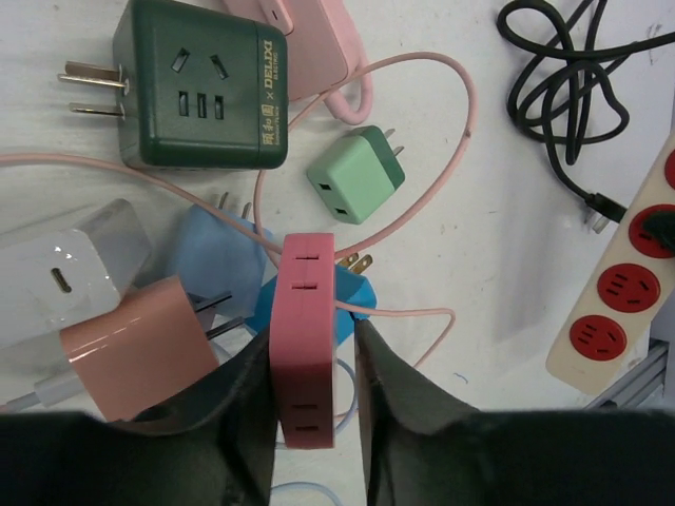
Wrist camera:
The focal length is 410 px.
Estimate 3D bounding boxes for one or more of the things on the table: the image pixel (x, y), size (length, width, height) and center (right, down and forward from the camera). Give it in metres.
1. light green charger: [361, 170], [0.050, 0.041, 0.025], [0.010, -0.048, 0.243] m

